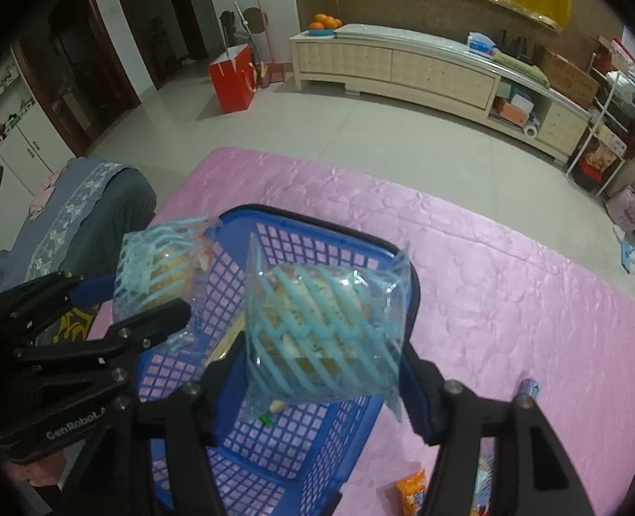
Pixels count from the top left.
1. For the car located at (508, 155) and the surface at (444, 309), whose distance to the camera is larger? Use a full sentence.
I don't see the car anywhere in the frame.
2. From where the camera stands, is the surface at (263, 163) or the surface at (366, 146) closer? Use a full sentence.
Weighing the surface at (263, 163) against the surface at (366, 146) for camera distance, the nearer is the surface at (263, 163).
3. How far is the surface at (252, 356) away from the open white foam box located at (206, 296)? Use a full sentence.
I can't see the open white foam box here.
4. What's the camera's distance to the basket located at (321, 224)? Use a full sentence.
Relative to the camera, the basket located at (321, 224) sits at a depth of 7.7 inches.
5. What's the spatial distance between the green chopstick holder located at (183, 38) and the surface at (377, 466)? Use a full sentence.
No green chopstick holder in view, so I can't say.
